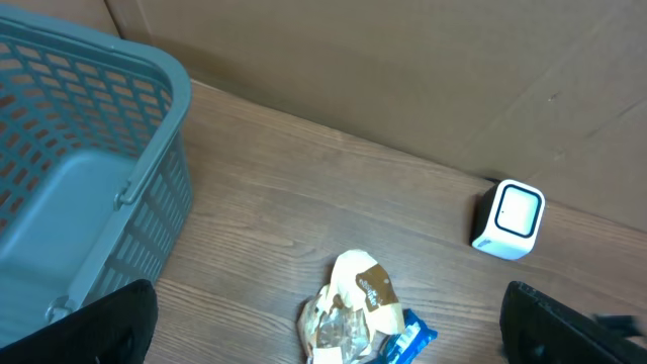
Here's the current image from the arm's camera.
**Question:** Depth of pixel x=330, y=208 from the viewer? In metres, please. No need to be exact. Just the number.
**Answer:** 0.61

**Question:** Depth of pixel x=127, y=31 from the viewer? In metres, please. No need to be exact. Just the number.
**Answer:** 0.66

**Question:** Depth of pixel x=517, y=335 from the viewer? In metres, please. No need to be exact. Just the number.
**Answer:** 0.08

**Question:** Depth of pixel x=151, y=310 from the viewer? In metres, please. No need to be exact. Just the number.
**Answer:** 0.09

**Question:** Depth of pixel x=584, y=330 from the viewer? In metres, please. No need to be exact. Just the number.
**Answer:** 0.07

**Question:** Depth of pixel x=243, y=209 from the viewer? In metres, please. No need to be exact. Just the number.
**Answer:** 0.59

